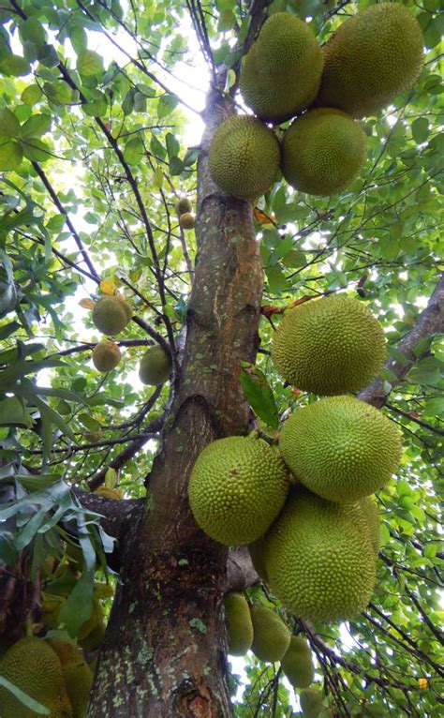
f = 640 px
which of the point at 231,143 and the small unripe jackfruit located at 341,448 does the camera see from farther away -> The point at 231,143.
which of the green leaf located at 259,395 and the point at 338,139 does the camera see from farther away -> The point at 338,139.
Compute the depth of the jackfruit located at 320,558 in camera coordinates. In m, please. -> 1.22 meters.
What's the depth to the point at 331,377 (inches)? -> 55 inches.
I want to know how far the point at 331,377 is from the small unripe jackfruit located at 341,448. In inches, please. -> 8 inches.
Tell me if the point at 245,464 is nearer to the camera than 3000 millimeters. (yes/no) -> Yes.
